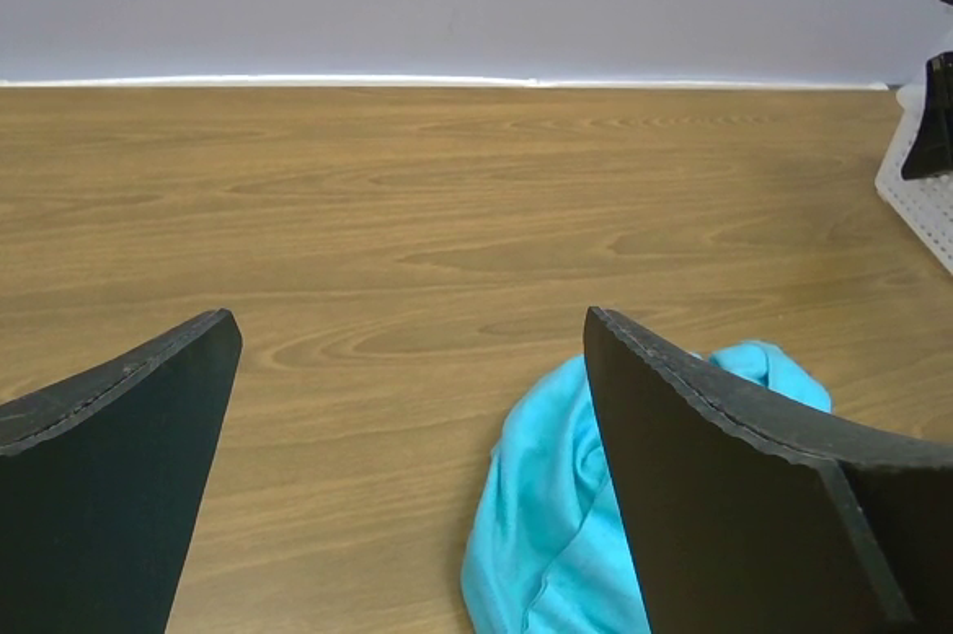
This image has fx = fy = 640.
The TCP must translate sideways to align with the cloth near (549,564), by 69 millimetres to the right.
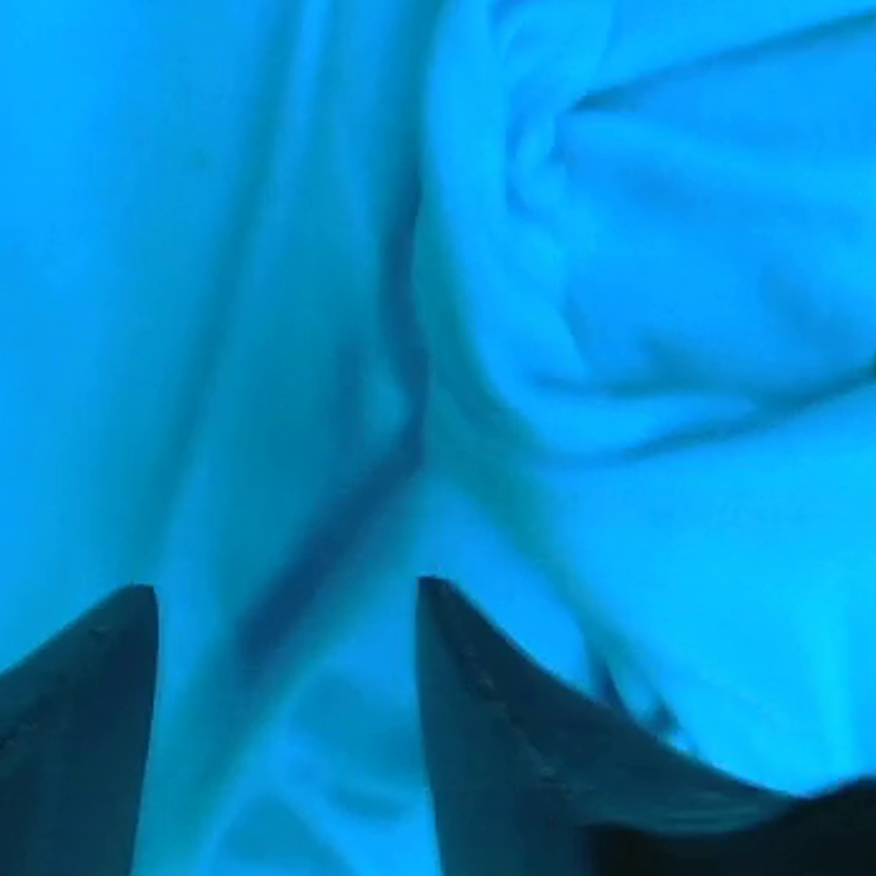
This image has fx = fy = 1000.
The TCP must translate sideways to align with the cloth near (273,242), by 2 millimetres to the left.
